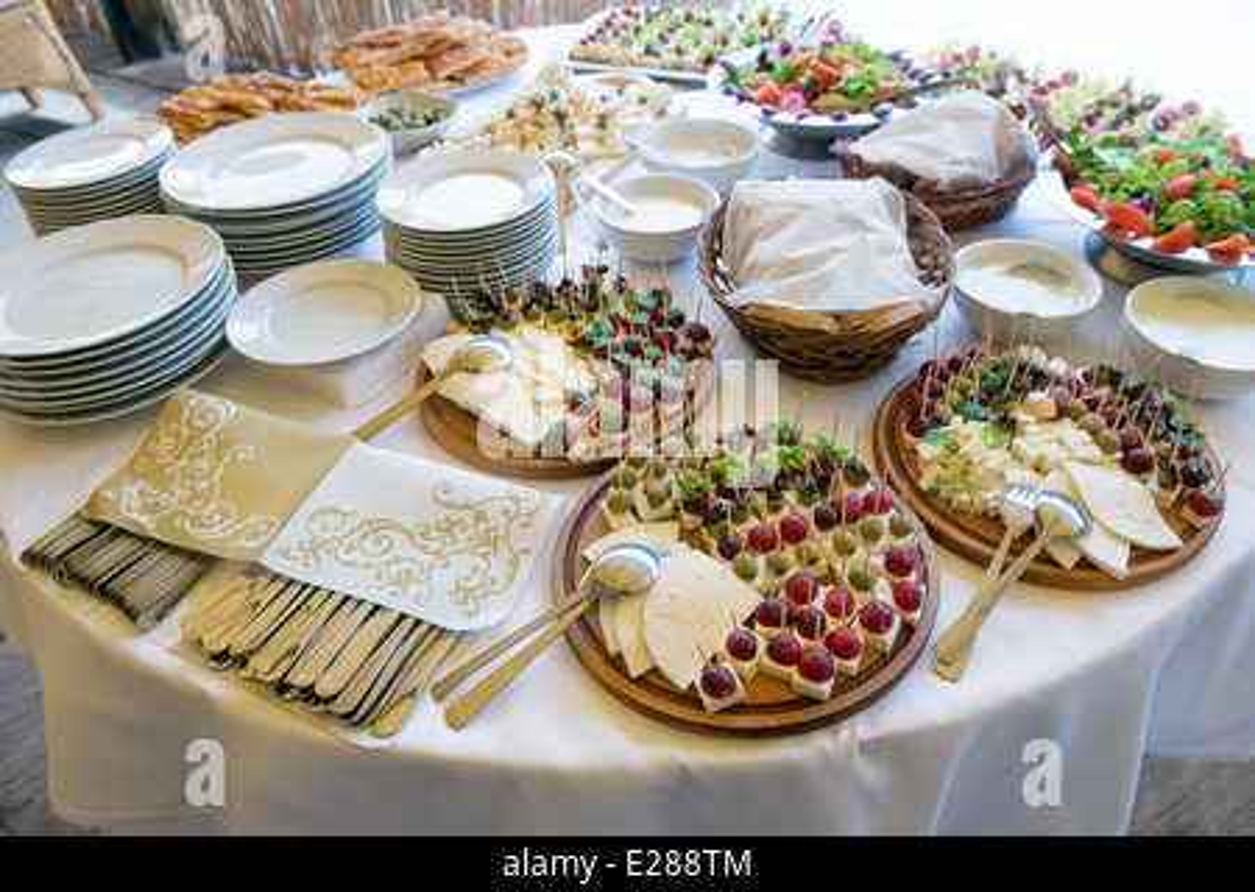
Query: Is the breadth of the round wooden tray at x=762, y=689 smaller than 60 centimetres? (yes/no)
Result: Yes.
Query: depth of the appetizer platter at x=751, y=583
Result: About 88.4 centimetres.
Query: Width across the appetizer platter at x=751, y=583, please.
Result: About 31.8 centimetres.
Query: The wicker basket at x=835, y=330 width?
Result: About 22.1 centimetres.
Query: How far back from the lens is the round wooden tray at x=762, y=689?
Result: About 82.3 centimetres.
